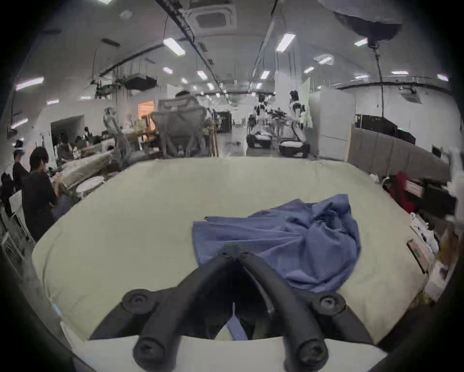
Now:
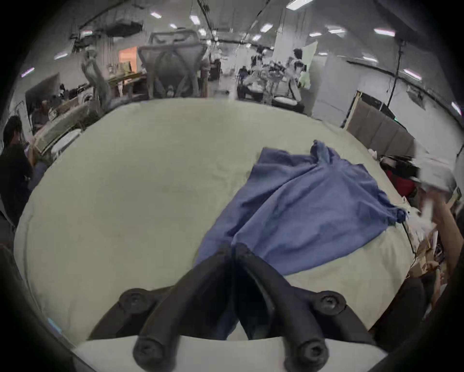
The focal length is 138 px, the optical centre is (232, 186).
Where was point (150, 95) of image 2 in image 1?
[164, 152]
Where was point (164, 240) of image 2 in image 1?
[156, 273]
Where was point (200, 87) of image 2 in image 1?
[207, 145]
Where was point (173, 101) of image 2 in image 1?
[182, 162]
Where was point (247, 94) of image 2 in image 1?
[255, 143]
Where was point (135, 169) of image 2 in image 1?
[144, 223]
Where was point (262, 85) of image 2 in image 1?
[270, 131]
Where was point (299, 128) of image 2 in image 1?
[291, 176]
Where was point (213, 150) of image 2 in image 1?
[203, 210]
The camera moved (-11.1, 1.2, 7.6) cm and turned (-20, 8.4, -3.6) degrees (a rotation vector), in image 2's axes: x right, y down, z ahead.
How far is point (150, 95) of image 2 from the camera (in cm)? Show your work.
Same point in image 1: (164, 152)
Lens distortion: too large to triangulate
Depth by eye ≈ 92.9 cm
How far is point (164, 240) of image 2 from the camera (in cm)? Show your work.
Same point in image 1: (156, 273)
Lens distortion: too large to triangulate
Depth by eye ≈ 18.2 cm
